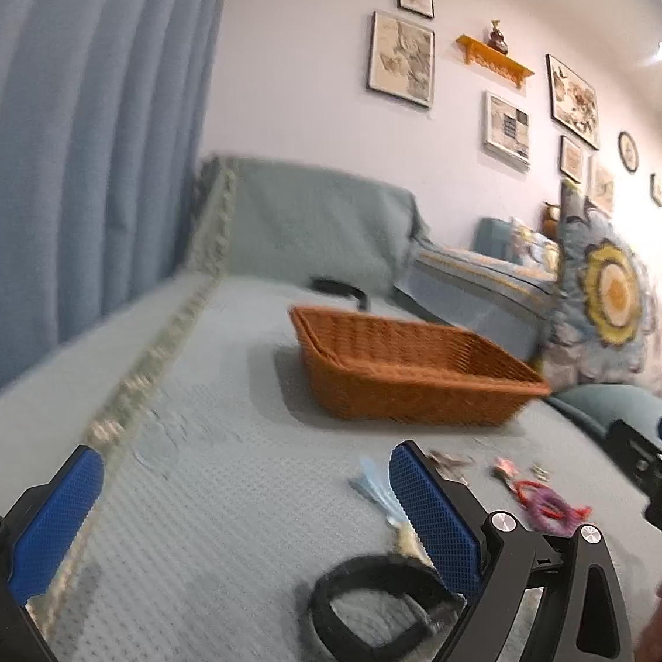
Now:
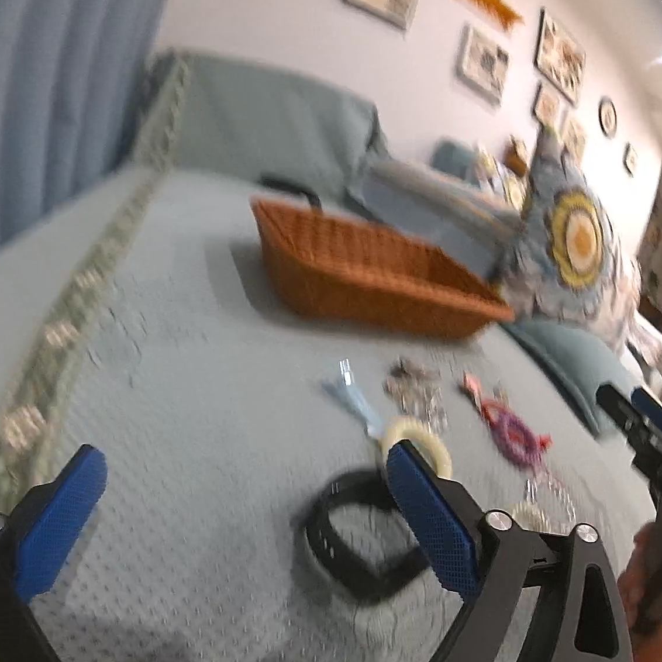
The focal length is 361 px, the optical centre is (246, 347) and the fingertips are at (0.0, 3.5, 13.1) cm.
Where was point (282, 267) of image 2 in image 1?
[315, 372]
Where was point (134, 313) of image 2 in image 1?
[176, 416]
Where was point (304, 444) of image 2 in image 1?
[322, 533]
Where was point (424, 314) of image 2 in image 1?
[457, 403]
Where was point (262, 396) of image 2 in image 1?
[287, 492]
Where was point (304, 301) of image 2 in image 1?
[337, 403]
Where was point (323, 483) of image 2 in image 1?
[334, 568]
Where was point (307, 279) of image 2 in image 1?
[337, 382]
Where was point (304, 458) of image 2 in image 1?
[321, 546]
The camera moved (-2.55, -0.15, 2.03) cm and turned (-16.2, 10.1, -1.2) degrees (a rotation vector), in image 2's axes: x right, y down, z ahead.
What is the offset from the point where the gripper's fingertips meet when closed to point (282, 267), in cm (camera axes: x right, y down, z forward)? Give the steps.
Match in image 1: (315, 372)
Lens distortion: small
Corrected for the turn = (315, 372) rotated by (16.2, -10.1, 1.2) degrees = (251, 270)
Parallax in x = 251 - 282 = -31 px
Pixels from centre = 251 - 246 = 5 px
Depth = (focal length · move right - pixels from centre · move ahead) / parallax = (361 · (-2.55) - 5 · 2.03) / (-31) = (-920.55 - 10.15) / (-31) = -930.7 / (-31) = 30.0 cm
Right of the camera ≈ 3.0 cm
Down from the camera ≈ -6.8 cm
From the fingertips = (right, down, depth) - fingertips = (3.0, -6.8, 30.0) - (0.0, 3.5, 13.1) = (3.0, -10.3, 16.9) cm
Between the fingers? no
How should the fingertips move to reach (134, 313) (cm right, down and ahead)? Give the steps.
Match in image 1: (176, 416)
Lens distortion: too large to triangulate
Depth ≈ 26.8 cm
Right of the camera ≈ -8.7 cm
Down from the camera ≈ -2.6 cm
From the fingertips = (right, down, depth) - fingertips = (-8.7, -2.6, 26.8) - (0.0, 3.5, 13.1) = (-8.7, -6.1, 13.7) cm
Between the fingers? no
